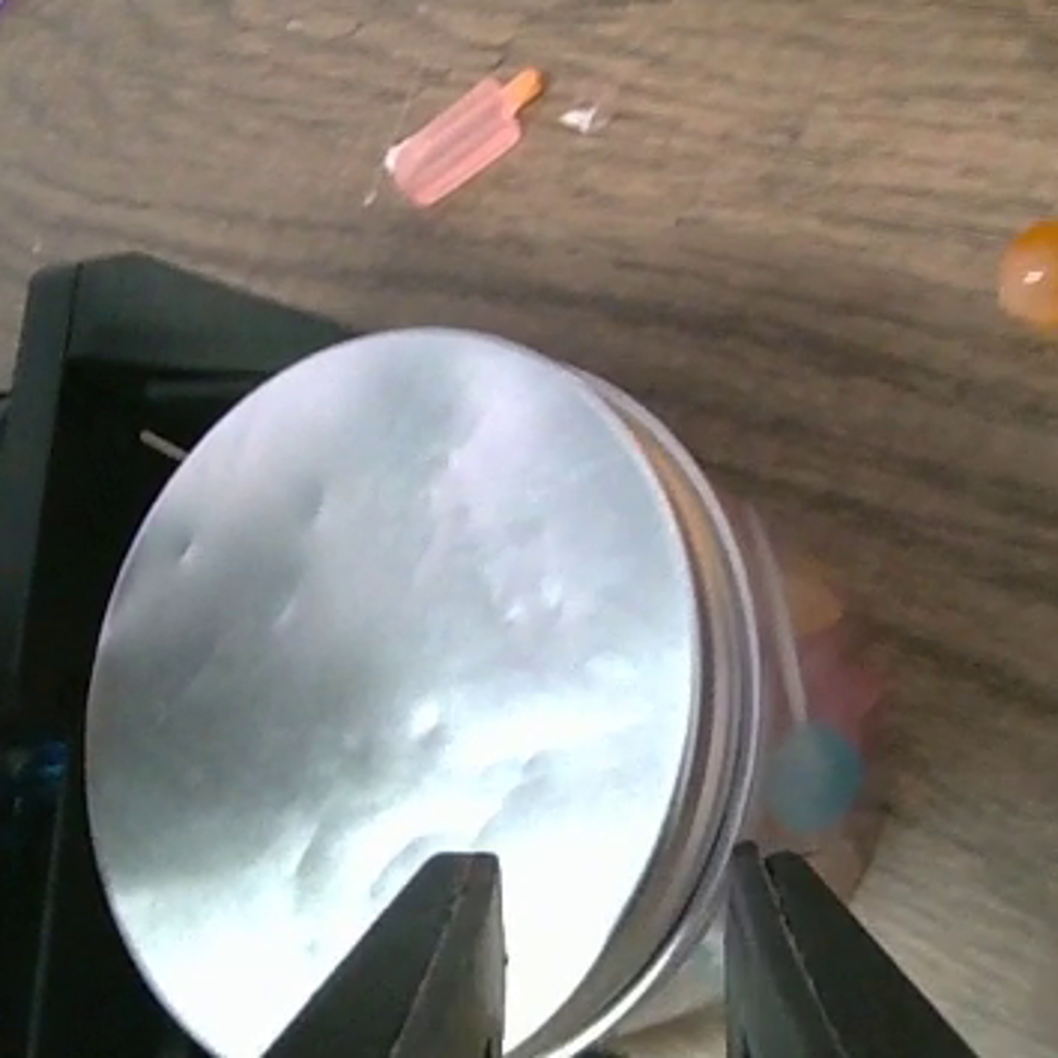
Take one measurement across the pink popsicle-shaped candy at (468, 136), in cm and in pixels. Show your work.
Real span ≈ 3.5 cm
Edges: (402, 187), (542, 80)
Apparent span = √((542 - 402)² + (187 - 80)²) = 176 px
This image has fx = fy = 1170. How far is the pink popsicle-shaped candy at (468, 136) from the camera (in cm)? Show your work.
Depth = focal length × real span / apparent span = 1170 × 3.5 / 176 = 23.3 cm
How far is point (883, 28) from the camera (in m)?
0.194
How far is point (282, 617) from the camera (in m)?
0.131
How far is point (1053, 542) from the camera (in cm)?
16.1
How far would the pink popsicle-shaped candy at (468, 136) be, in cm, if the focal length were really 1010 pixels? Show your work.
Depth = focal length × real span / apparent span = 1010 × 3.5 / 176 = 20.1 cm
